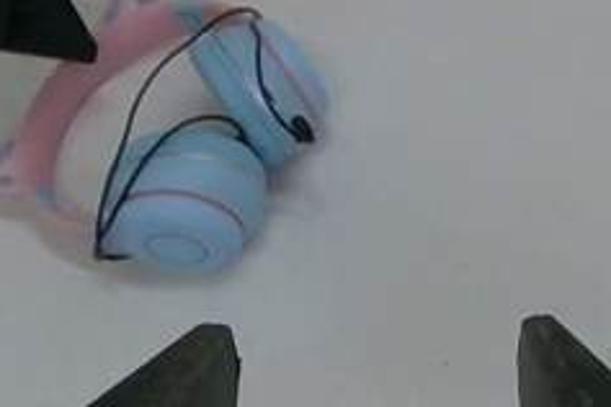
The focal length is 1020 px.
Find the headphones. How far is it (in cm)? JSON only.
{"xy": [186, 189], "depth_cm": 52.4}
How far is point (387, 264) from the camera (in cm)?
56.5
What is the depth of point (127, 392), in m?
0.114
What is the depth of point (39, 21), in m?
0.554
